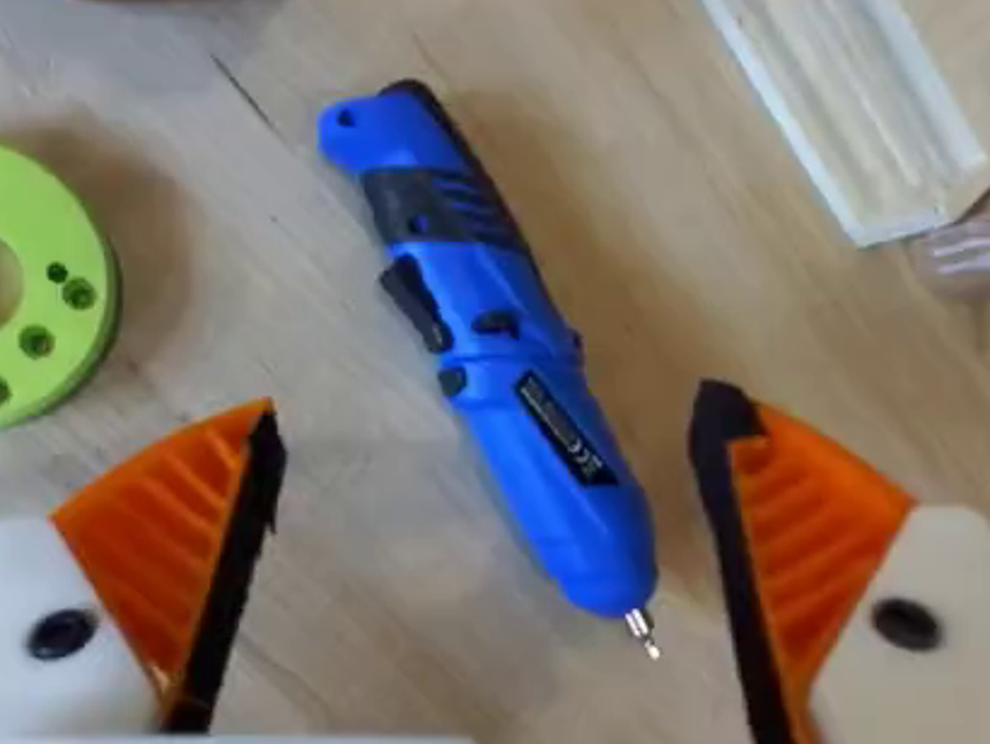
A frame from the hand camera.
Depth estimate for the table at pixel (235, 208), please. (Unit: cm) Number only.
30.9

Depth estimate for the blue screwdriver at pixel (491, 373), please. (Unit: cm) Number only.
30.0

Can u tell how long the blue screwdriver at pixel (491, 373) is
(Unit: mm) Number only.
203

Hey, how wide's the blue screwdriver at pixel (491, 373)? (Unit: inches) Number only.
2.0

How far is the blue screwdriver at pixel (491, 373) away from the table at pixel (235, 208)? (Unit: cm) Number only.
10.7

